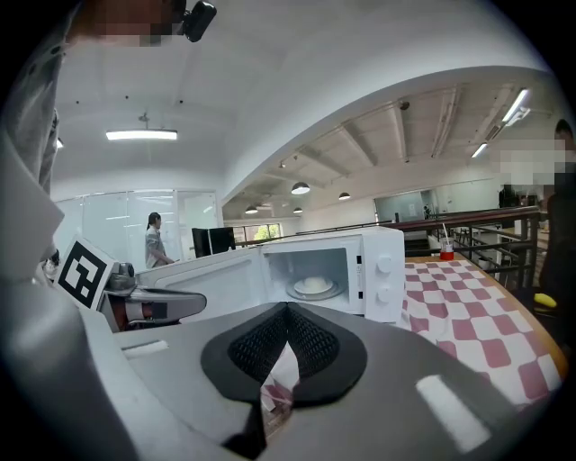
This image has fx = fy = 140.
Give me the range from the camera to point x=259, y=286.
It's about 1.5 ft away.
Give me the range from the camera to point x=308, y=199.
It's about 18.8 ft away.
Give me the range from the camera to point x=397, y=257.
It's about 0.9 ft away.
